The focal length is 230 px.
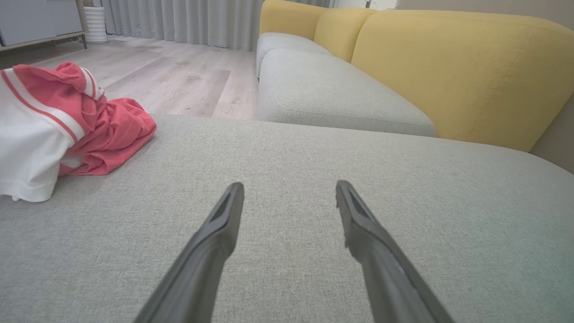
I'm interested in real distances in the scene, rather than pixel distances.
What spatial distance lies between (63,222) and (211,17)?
12.302 feet

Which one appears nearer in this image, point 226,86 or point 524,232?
point 524,232

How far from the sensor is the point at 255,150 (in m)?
0.348

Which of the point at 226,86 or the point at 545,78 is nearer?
the point at 545,78

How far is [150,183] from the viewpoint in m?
0.261

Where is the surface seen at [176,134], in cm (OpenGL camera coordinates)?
(-17.3, 4.2, -36.4)

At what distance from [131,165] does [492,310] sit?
406mm

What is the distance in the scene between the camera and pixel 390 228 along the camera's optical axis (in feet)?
0.802

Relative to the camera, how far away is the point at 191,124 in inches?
16.15

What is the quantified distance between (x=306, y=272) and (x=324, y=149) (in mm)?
216

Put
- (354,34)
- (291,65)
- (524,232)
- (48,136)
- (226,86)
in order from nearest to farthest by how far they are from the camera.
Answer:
(48,136)
(524,232)
(291,65)
(354,34)
(226,86)

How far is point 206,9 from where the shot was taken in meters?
3.176

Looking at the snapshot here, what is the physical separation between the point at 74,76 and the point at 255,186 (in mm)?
227

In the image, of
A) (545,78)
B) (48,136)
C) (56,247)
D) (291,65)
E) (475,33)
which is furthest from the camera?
(291,65)

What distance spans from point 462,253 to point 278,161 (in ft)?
0.774

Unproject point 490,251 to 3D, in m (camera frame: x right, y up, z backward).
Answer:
(0.219, -0.097, -0.238)

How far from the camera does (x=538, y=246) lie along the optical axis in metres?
0.252

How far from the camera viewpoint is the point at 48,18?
5.865 feet

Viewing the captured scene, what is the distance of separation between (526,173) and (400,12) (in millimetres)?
1093

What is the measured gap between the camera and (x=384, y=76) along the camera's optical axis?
3.821 ft

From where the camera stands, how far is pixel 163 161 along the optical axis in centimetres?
29.8

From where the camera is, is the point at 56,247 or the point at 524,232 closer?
the point at 56,247

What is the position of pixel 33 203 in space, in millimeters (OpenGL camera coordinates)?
(-256, -42, -221)
